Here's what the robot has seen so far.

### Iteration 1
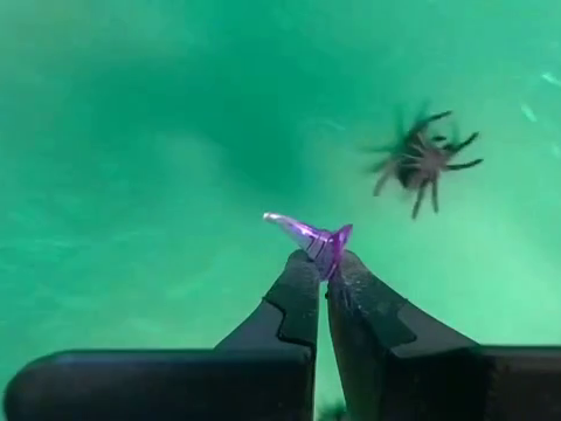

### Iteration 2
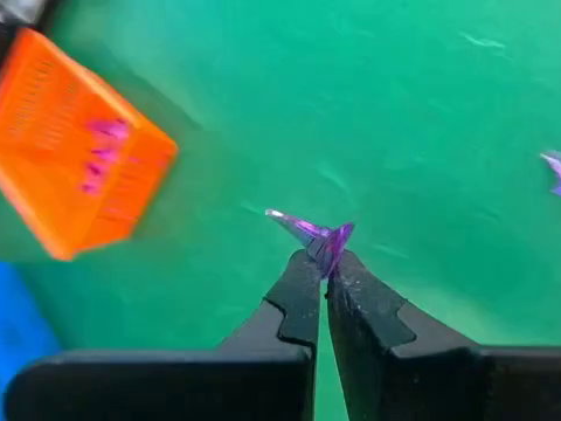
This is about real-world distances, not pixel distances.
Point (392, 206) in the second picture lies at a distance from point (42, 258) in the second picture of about 13.0 in.
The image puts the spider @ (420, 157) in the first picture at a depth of 4.8 in.
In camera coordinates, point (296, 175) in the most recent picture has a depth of 9.9 in.
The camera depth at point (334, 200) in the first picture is 5.0 in.
